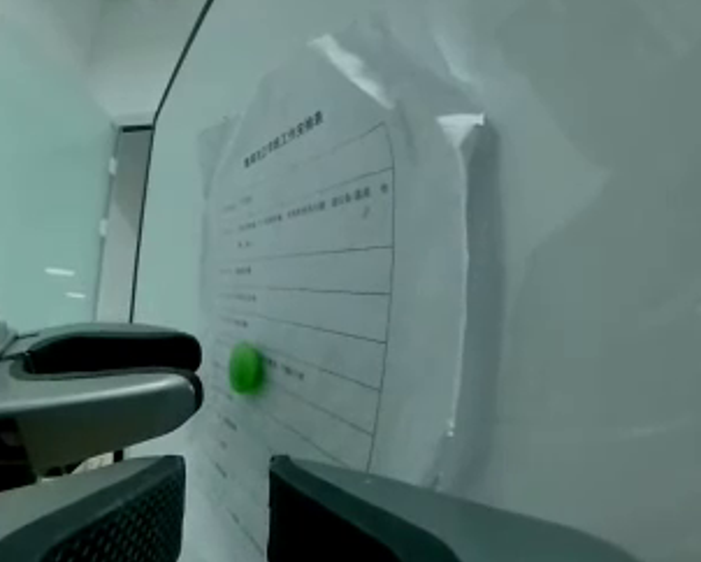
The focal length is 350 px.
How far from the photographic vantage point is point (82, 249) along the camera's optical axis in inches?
48.47

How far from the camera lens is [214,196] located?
234 mm

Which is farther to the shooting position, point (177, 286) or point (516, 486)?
point (177, 286)

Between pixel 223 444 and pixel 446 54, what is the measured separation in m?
0.219

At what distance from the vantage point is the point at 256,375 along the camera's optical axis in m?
0.169

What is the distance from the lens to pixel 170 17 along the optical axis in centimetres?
163.2

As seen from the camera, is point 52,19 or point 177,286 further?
point 52,19

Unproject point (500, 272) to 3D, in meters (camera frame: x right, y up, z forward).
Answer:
(0.038, 0.002, 0.091)

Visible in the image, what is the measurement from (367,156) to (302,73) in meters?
0.068

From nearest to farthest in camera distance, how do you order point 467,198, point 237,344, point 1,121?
point 467,198
point 237,344
point 1,121

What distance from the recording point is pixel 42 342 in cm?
13.2

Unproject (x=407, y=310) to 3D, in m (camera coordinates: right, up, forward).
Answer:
(0.017, -0.009, 0.110)

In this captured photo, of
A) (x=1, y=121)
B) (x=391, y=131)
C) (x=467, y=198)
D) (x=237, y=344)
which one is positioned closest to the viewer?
(x=467, y=198)

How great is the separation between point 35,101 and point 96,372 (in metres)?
1.565

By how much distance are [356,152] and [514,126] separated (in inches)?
2.33

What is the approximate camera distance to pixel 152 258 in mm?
443

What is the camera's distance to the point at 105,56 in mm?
1488

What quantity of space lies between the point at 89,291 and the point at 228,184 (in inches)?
59.65

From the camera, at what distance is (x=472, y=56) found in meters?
0.100

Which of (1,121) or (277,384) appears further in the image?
(1,121)

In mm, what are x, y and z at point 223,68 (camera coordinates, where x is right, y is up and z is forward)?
(-106, 200, 281)

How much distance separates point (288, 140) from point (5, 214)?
1344 millimetres

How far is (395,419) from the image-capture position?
0.107m
